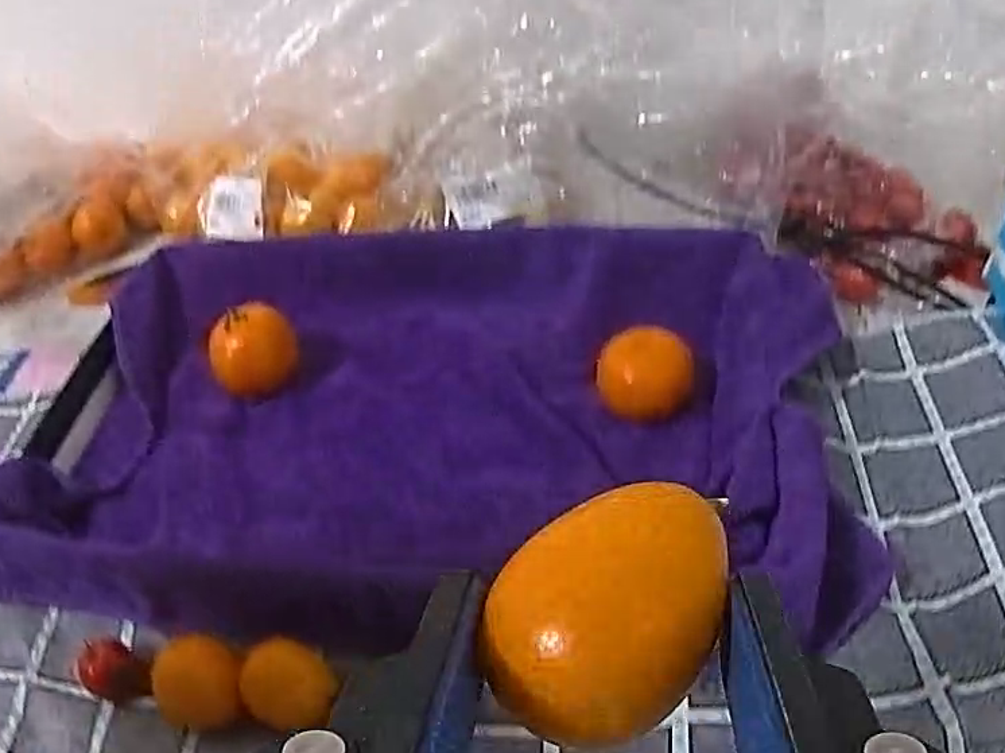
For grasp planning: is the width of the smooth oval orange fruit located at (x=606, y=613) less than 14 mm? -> no
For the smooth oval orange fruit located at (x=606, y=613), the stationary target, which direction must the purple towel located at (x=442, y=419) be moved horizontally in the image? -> right
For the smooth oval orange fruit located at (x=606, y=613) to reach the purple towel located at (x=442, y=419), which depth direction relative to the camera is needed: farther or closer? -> farther
